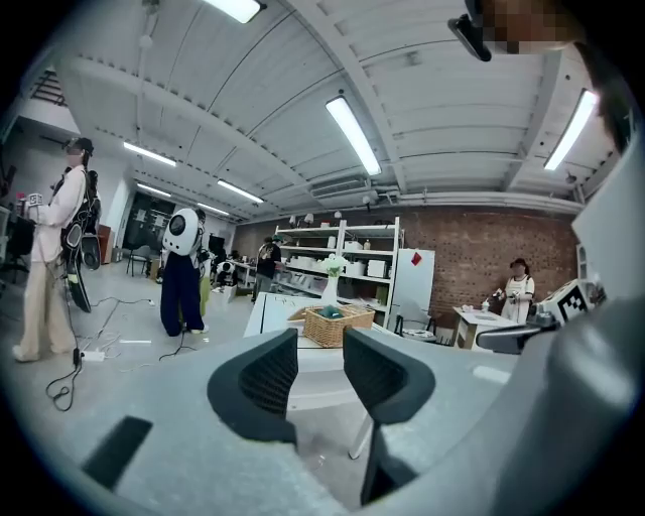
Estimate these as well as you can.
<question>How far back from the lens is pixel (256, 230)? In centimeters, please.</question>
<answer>566.3 centimeters</answer>
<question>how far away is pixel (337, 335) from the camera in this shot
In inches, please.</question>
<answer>17.6 inches</answer>
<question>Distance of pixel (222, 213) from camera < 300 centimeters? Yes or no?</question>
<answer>No</answer>
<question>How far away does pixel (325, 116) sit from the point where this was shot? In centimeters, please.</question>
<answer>158.1 centimeters</answer>
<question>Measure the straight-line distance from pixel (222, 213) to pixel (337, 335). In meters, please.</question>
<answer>5.962 meters</answer>
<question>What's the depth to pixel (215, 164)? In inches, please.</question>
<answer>110.2 inches</answer>
